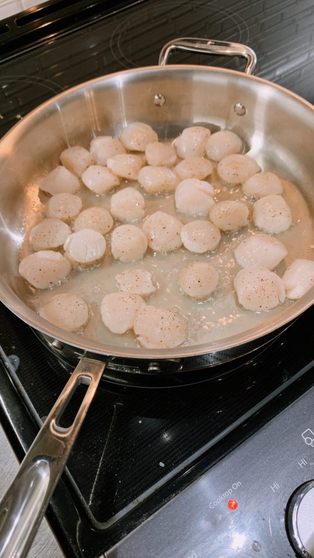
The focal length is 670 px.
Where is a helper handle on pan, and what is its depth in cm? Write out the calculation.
Position in the image: (210, 50)
Edge pixels: (164, 46), (255, 55)
Size in the image = √((255 − 164)² + (55 − 46)²) = 91 px
Physical size ≈ 9.5 cm
Distance = focal length × physical size ÷ size in the image = 670 × 9.5 ÷ 91 = 69.9 cm
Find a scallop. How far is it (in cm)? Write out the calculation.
Position in the image: (260, 252)
Edge pixels: (234, 253), (287, 250)
Size in the image = √((287 − 234)² + (253 − 250)²) = 53 px
Physical size ≈ 4.9 cm
Distance = focal length × physical size ÷ size in the image = 670 × 4.9 ÷ 53 = 61.9 cm
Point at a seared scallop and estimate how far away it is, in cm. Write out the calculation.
Position in the image: (159, 328)
Edge pixels: (134, 321), (186, 335)
Size in the image = √((186 − 134)² + (335 − 321)²) = 54 px
Physical size ≈ 4.7 cm
Distance = focal length × physical size ÷ size in the image = 670 × 4.7 ÷ 54 = 58.3 cm
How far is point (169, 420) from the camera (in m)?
0.53
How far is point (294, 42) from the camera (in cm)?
77.8
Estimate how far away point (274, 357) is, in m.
0.55
